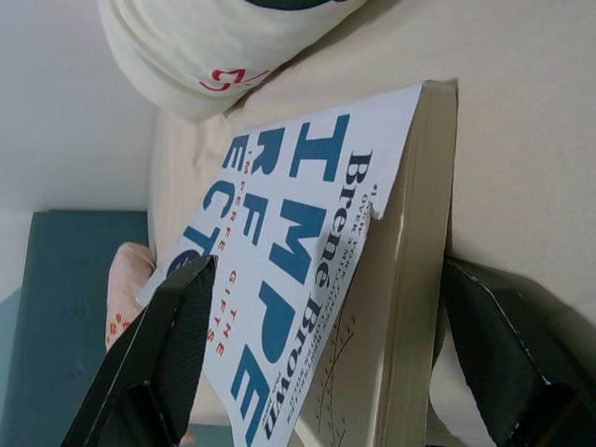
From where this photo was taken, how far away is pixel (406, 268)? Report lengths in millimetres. 97 millimetres
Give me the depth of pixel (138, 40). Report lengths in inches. 9.0 inches
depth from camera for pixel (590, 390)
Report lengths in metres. 0.064 metres
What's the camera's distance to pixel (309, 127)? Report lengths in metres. 0.152 metres
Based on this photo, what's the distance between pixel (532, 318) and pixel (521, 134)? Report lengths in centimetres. 4.2 centimetres
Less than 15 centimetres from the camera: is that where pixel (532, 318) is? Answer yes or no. Yes
